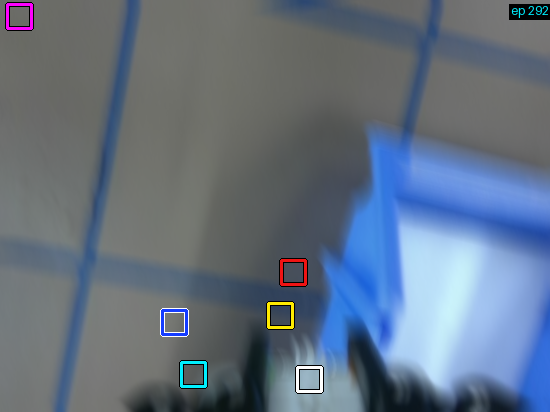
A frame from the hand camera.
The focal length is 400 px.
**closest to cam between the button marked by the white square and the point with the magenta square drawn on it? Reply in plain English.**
Out of the button marked by the white square and the point with the magenta square drawn on it, closest to the camera is the button marked by the white square.

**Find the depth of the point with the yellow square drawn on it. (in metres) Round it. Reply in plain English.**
By my estimate, the point with the yellow square drawn on it is 0.35 m from the camera.

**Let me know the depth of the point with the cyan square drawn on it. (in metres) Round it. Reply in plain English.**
The point with the cyan square drawn on it has a depth from the camera of 0.34 m.

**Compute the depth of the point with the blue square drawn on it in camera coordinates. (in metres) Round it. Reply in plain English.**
The picture puts the point with the blue square drawn on it at a depth of 0.34 m.

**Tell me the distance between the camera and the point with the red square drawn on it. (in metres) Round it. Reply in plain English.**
The point with the red square drawn on it appears at a camera distance of 0.34 m.

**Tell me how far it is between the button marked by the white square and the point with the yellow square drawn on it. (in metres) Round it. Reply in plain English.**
From the button marked by the white square to the point with the yellow square drawn on it it is 0.21 m.

